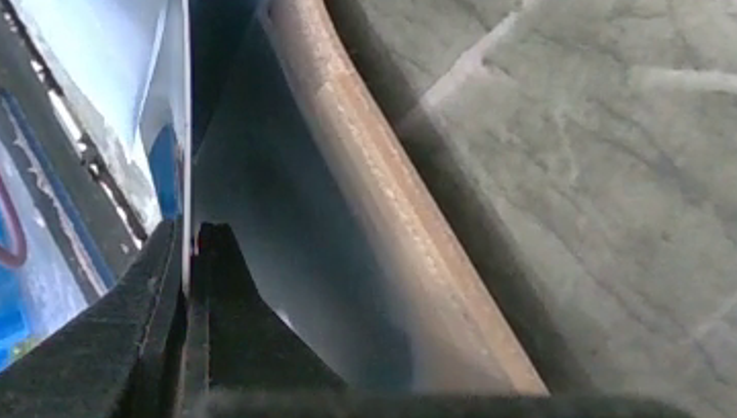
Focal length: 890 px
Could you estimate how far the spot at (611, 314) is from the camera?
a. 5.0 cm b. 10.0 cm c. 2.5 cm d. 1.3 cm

b.

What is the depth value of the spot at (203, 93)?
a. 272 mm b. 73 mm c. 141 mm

c.

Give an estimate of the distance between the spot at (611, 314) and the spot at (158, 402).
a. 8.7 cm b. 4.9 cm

b.

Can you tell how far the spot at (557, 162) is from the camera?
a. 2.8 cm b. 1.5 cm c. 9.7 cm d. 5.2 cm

c.

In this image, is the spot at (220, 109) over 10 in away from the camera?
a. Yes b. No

b.

